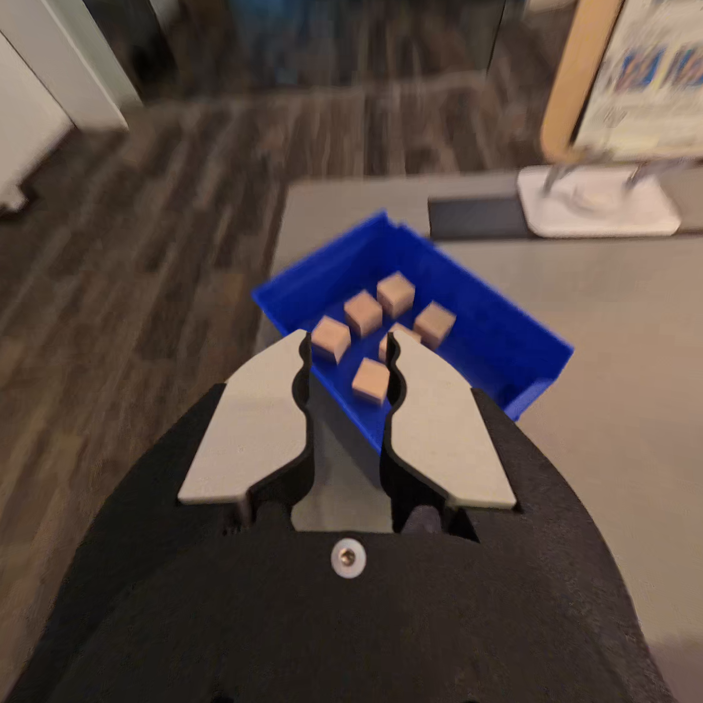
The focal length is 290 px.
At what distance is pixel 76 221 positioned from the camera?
1784mm

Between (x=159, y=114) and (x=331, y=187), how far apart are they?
280.3cm

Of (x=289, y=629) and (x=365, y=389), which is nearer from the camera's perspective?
(x=289, y=629)

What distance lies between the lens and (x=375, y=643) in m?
0.041

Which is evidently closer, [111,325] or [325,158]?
[111,325]

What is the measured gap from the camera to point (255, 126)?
2.147 m

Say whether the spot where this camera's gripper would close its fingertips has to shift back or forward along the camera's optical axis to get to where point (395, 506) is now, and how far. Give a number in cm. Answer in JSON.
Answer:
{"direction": "forward", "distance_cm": 17.8}

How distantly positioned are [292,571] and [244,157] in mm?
2433

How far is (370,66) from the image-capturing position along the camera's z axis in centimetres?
244.2

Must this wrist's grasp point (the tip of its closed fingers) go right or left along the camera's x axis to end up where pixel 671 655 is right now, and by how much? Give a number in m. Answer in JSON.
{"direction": "right", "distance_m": 0.284}

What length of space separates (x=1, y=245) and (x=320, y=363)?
2.497 metres

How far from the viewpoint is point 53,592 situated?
3.033ft

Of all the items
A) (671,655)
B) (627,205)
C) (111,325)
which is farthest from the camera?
(111,325)

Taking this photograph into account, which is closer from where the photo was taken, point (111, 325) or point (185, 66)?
point (111, 325)

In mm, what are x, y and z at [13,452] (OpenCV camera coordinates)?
(-1305, 390, 1139)

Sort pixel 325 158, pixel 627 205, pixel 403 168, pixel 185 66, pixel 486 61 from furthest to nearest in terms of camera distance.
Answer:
pixel 185 66, pixel 486 61, pixel 325 158, pixel 403 168, pixel 627 205

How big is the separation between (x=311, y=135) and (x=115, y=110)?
159.0cm

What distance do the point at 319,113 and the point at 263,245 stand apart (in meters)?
1.343

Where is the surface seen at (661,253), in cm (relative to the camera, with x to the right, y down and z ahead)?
(47.6, -15.0, 45.3)

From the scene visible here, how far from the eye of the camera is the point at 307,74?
97.66 inches

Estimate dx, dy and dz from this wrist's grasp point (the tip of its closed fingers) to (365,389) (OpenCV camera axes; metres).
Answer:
(0.017, 0.053, 0.203)

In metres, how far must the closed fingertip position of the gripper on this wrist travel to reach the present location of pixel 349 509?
0.262

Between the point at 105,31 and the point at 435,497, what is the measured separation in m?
3.989

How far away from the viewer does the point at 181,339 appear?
51.87 inches

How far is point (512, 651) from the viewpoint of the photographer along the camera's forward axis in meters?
0.040

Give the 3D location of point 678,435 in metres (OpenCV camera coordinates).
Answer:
(0.374, 0.097, 0.338)

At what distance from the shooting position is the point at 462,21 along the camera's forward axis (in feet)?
8.941
